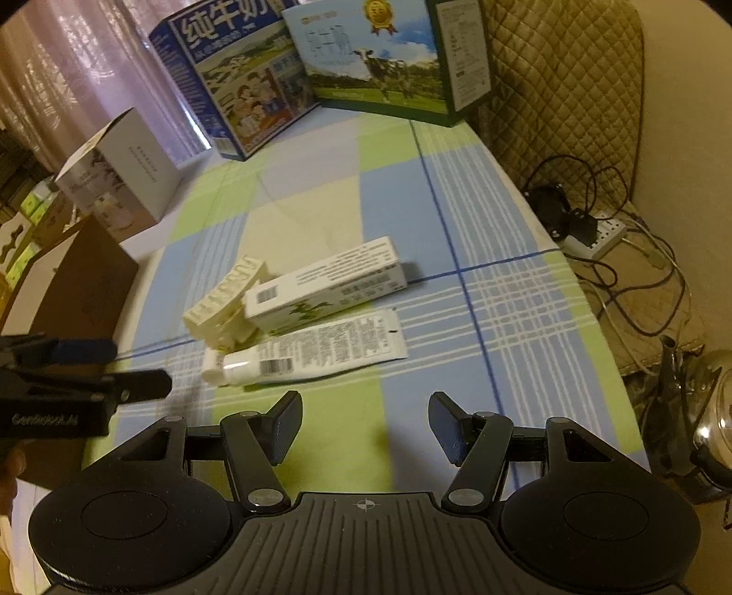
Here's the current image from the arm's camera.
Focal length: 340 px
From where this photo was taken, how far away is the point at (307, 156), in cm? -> Approx. 43.2 centimetres
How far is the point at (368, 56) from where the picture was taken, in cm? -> Approx. 35.9 centimetres
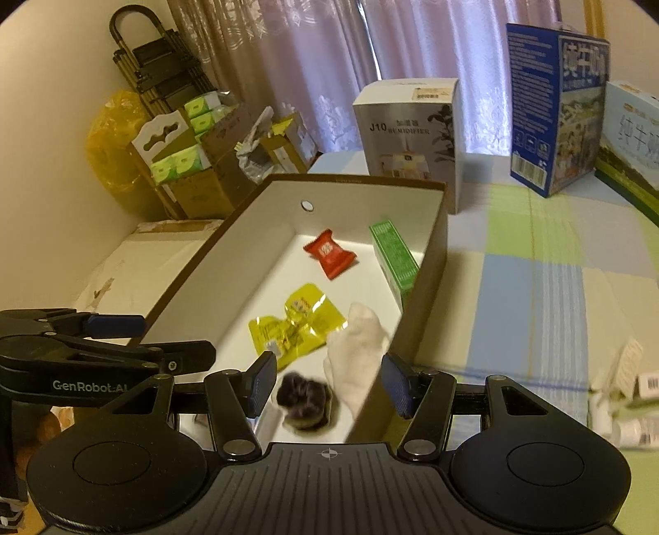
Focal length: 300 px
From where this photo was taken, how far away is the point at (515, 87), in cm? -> Approx. 33.0 centimetres
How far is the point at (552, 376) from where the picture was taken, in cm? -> Approx. 24.5 centimetres
